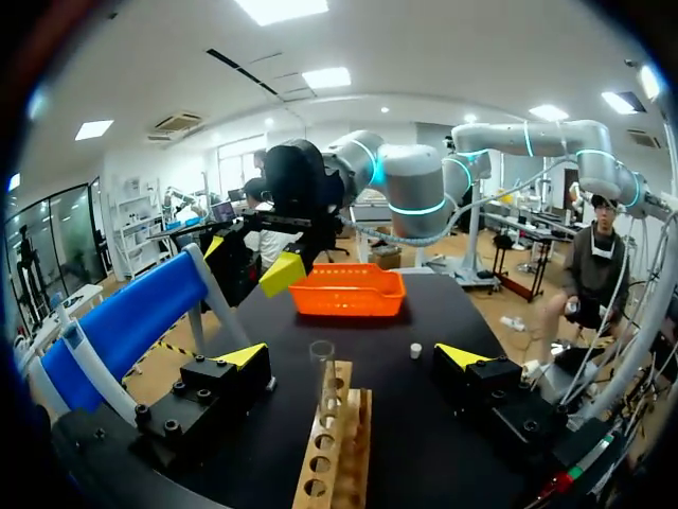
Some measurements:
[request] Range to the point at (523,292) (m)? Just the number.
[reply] 1.867
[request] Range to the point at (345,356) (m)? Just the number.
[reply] 0.436
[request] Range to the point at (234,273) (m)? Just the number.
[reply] 1.241
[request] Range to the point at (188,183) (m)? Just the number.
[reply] 4.248
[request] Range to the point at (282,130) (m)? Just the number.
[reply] 4.614
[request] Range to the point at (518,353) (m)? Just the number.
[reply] 1.212
